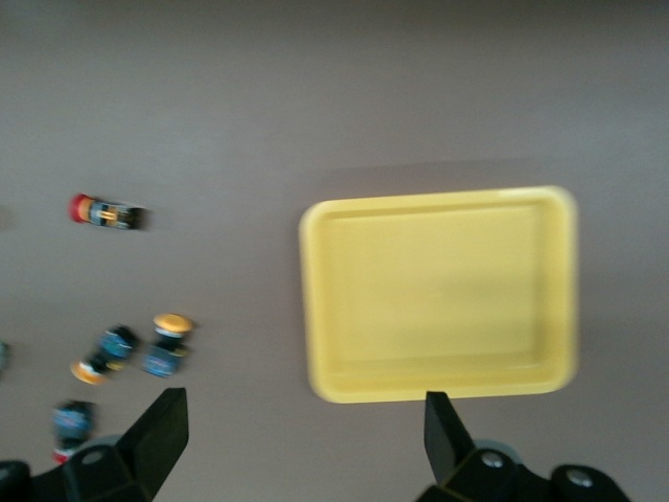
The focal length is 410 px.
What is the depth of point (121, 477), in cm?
9.9
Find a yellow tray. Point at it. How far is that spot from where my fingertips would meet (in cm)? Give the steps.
Where the fingertips would meet: pixel (310, 400), depth ~ 16.4 cm
Yellow tray: pixel (437, 292), depth ~ 53.4 cm
Ahead = object depth - fingertip depth = 53.4 - 16.4 = 37.0 cm
Right of the fingertips ~ 14.3 cm
Down from the fingertips ~ -0.7 cm
Distance = sqrt(ahead**2 + right**2 + down**2) = sqrt(37.0**2 + 14.3**2 + (-0.7)**2) = 39.7 cm
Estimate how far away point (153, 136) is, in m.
0.522
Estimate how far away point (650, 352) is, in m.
0.534
